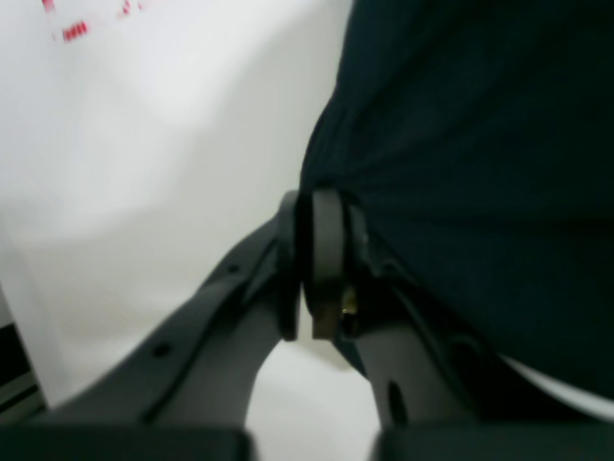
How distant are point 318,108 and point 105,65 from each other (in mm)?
157

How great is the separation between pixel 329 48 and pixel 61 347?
0.322m

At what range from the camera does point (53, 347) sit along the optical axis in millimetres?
306

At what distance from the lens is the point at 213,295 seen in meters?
0.076

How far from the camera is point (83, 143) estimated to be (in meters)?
0.257

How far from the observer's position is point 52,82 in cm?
25.7

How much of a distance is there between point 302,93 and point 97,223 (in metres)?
0.186

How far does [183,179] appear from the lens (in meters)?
0.239

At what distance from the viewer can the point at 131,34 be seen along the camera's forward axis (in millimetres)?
232

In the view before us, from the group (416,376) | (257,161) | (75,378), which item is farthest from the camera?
(75,378)

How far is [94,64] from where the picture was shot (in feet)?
0.800

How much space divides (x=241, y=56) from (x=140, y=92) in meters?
0.080

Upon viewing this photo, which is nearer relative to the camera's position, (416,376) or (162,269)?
(416,376)

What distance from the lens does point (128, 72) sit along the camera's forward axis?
237mm

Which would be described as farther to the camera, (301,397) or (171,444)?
(301,397)

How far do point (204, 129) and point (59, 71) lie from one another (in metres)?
0.125

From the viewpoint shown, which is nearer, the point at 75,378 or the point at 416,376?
the point at 416,376

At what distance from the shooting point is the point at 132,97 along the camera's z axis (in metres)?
0.239

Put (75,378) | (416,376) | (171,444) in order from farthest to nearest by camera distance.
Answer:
(75,378) → (416,376) → (171,444)

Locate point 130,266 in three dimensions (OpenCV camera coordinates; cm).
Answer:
(-13.4, 2.8, 26.8)

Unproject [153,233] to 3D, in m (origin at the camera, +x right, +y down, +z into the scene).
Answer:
(-0.111, 0.002, 0.255)

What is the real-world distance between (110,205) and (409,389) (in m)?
0.258

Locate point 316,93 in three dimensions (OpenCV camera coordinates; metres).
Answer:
(0.005, -0.076, 0.194)
